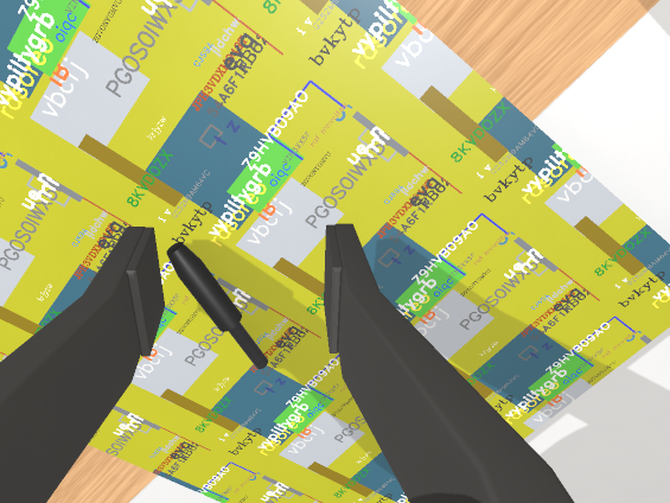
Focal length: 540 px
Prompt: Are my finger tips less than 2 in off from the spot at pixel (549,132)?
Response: no

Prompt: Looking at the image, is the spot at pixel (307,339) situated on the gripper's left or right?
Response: Right, that's it.

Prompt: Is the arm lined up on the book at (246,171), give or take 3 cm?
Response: yes

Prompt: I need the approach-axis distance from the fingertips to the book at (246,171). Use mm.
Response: The book at (246,171) is 13 mm ahead.

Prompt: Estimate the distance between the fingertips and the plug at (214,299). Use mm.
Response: Roughly 17 mm.

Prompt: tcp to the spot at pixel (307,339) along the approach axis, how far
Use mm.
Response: 12 mm from the fingertips.

